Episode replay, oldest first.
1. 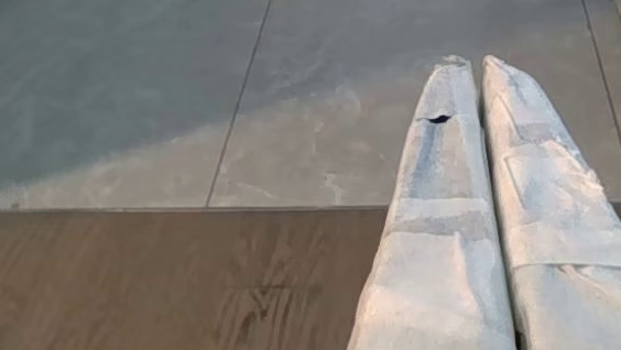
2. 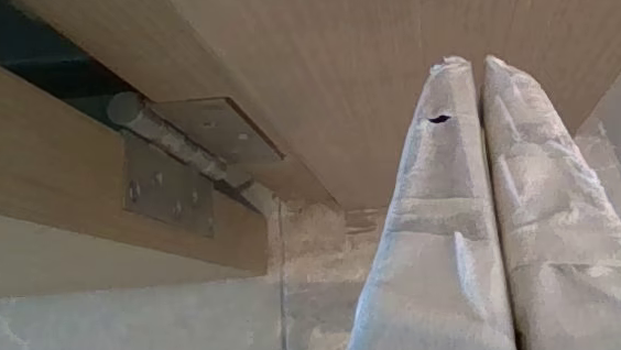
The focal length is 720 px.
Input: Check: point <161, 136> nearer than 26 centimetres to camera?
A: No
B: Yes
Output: A
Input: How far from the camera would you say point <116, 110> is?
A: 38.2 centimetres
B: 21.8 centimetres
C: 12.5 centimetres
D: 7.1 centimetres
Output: A
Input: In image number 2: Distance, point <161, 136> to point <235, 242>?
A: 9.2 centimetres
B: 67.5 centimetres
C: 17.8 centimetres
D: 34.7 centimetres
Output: C
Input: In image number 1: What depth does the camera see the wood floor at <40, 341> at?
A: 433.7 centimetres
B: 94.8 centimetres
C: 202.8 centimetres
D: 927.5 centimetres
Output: B
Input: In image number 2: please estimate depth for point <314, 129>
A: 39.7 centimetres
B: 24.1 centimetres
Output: A
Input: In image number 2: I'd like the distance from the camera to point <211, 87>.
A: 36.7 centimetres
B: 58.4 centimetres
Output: A
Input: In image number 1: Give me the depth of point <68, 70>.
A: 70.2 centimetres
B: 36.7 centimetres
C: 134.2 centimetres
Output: C
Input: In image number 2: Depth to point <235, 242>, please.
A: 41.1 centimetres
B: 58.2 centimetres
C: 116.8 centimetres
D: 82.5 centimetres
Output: B
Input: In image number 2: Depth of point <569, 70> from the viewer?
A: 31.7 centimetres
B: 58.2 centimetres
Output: A
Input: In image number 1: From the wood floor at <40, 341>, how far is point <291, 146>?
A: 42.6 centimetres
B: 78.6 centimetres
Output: A
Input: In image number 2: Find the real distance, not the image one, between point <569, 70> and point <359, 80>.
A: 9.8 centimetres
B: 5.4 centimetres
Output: A
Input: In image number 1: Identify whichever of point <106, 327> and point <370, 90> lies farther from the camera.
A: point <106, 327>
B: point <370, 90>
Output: B
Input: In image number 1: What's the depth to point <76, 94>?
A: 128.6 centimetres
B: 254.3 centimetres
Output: A
